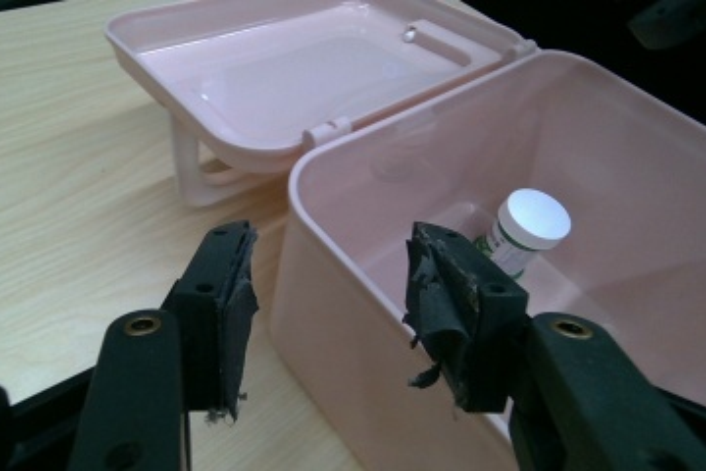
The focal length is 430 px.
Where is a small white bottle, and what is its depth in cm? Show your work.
Position in the image: (530, 226)
Endpoints: (500, 206), (544, 250)
Span in the image = √((544 - 500)² + (250 - 206)²) = 62 px
True span ≈ 3.7 cm
Depth = focal length · true span / span in the image = 430 · 3.7 / 62 = 25.7 cm
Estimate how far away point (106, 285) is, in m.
0.255
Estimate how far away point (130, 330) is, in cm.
6.7
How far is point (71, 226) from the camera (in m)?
0.276
